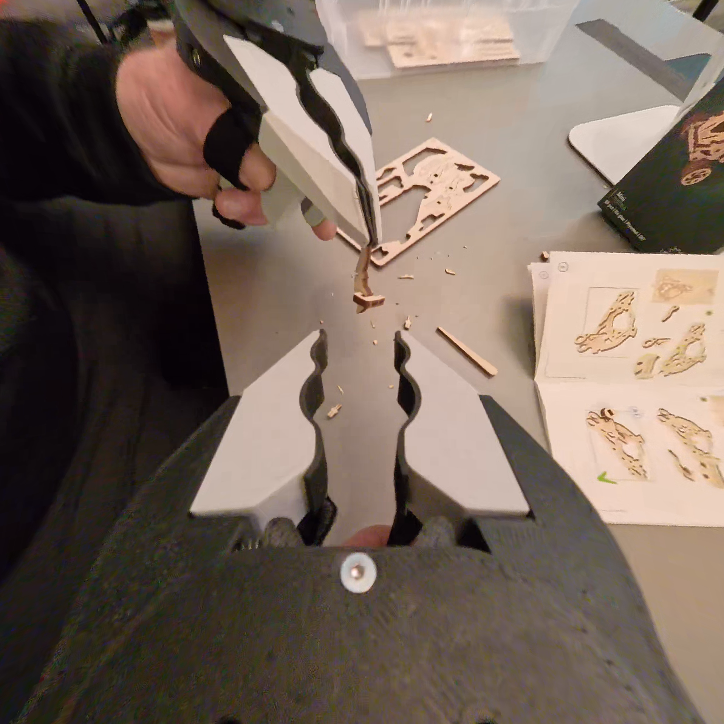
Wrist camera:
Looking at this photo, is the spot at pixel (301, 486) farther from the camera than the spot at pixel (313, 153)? No.
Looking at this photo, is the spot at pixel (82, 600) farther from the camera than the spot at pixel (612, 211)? No.
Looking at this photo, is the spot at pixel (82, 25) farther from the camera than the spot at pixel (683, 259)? Yes.
